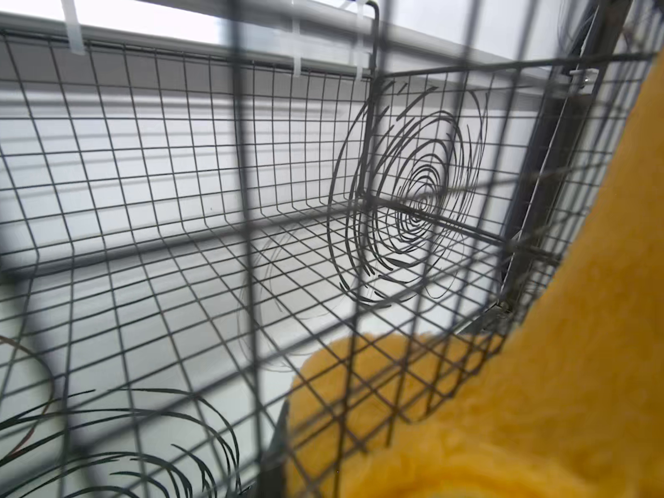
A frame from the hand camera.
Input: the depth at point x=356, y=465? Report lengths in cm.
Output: 6.6cm
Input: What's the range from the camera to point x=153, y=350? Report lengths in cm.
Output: 21.2cm
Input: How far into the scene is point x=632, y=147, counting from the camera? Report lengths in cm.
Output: 8.9cm
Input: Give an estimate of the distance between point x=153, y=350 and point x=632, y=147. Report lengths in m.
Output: 0.282m
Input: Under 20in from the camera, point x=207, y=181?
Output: Yes
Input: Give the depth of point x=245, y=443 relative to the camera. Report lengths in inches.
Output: 12.0in
